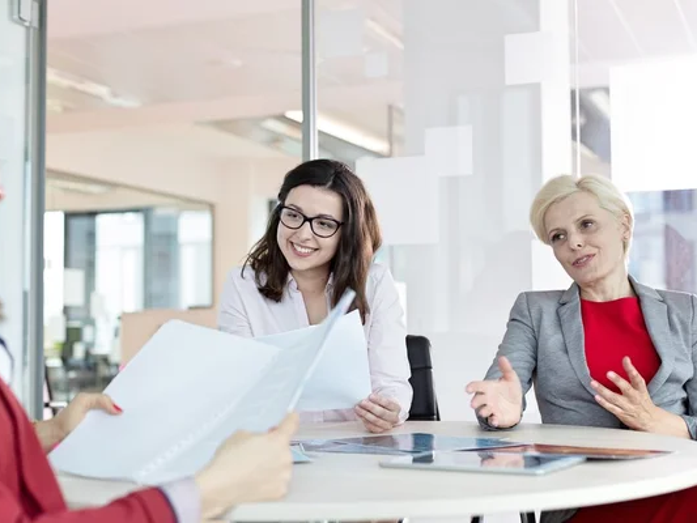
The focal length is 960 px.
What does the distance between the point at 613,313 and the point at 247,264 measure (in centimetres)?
107

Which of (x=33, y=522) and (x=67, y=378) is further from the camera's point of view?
(x=67, y=378)

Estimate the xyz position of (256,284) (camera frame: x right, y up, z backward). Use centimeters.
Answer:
(-26, -7, -277)

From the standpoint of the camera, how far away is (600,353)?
8.14ft

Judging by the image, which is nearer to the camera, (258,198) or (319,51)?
(319,51)

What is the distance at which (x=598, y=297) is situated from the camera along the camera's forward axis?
2.63m

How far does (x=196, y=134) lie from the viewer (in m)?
12.0

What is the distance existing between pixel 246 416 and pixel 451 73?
10.5ft

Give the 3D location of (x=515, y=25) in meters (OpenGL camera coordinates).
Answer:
(0.72, 1.01, -4.11)

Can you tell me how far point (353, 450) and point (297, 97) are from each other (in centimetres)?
416

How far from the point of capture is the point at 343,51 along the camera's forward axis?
14.6 feet

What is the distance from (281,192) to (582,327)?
0.95 m

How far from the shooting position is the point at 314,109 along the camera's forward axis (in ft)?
14.7

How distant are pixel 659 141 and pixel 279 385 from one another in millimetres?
2951

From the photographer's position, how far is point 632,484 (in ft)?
4.30

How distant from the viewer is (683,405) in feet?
7.91

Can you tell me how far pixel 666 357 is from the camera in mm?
2394

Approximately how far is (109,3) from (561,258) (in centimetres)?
504

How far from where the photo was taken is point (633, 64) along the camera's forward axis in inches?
152

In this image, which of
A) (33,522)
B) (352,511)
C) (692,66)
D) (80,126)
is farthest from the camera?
(80,126)

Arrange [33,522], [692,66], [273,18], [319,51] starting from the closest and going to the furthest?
[33,522] → [692,66] → [319,51] → [273,18]

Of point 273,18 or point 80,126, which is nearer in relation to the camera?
point 273,18

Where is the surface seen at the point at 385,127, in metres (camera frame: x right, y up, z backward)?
(0.16, 0.60, -4.31)
